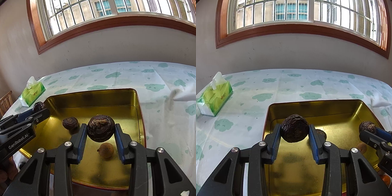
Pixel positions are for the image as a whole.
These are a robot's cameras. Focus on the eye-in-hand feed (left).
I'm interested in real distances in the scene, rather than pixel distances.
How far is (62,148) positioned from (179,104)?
25.7cm

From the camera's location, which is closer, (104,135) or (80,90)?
(104,135)

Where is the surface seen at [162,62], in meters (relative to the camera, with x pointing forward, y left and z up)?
(0.390, -0.348, 0.197)

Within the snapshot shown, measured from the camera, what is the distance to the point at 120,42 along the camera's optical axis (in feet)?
1.644

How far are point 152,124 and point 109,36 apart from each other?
22.16 inches

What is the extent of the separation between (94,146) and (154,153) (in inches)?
4.61

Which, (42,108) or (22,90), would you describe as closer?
(42,108)

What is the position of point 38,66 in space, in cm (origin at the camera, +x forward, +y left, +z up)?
(83.5, 65.5, 35.2)

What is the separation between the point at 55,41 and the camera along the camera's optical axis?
605 millimetres

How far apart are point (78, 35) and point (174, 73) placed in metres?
0.624

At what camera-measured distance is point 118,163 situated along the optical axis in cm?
11.6

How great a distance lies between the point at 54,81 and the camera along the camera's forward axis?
1.667 ft

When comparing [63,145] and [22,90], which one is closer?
[63,145]

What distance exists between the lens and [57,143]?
0.566 ft

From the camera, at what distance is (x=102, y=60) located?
2.033 feet

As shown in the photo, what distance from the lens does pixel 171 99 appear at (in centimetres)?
18.2

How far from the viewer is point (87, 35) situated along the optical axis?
53.6cm
